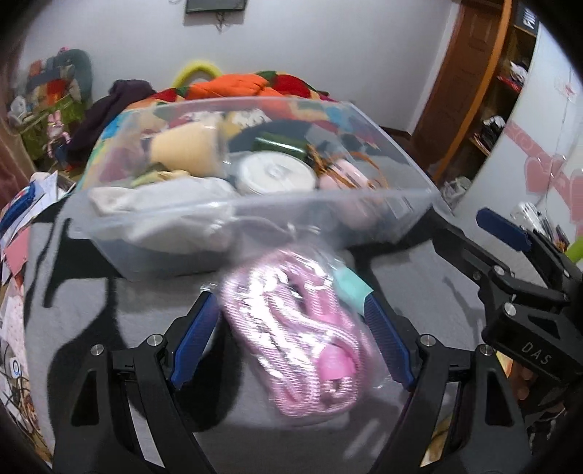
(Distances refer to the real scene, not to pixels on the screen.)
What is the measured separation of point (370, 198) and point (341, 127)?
0.554 feet

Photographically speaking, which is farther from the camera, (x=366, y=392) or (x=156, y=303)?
(x=156, y=303)

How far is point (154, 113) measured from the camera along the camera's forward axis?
17.0 centimetres

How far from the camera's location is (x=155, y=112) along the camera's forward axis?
0.557 ft

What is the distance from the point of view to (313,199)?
0.120 metres

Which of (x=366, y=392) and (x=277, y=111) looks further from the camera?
(x=277, y=111)

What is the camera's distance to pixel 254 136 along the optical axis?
23.7cm

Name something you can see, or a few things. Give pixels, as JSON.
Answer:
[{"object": "clear bag", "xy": [298, 327]}]

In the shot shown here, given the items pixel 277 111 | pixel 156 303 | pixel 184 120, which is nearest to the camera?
pixel 156 303

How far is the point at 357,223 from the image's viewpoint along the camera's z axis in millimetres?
159

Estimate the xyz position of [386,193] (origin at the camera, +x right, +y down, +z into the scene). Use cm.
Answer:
(6.3, -2.8, 13.7)

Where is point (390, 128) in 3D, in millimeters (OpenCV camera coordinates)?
(1070, -1164, 2080)

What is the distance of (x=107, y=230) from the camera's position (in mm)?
88

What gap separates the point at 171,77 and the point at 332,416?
6.018 feet

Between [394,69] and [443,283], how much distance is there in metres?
2.184

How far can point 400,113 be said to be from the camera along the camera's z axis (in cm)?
193.6

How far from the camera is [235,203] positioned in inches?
4.18

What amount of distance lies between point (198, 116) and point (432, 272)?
0.292 metres
